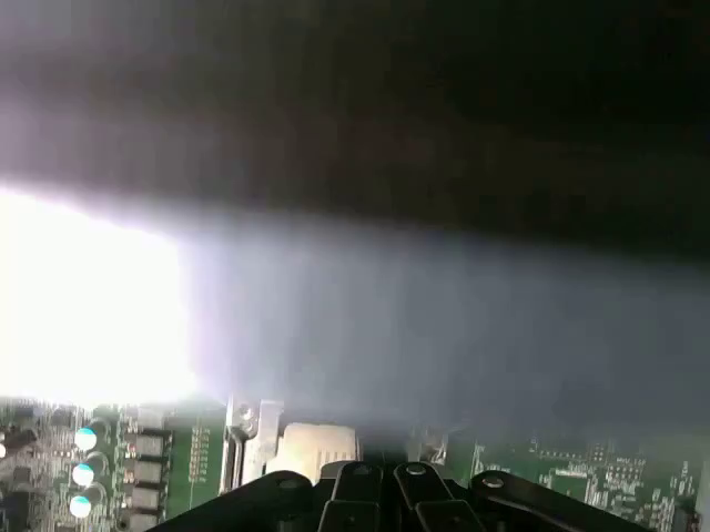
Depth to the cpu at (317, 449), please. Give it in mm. The cpu at (317, 449) sits about 166 mm away.
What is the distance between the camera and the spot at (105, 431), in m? I'd say 0.170 m.
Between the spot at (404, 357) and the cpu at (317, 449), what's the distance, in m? Approximately 0.049 m.
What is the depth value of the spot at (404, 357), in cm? Somewhere near 17.7 cm.
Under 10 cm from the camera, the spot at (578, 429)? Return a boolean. False
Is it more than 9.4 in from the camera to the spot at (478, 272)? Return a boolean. False
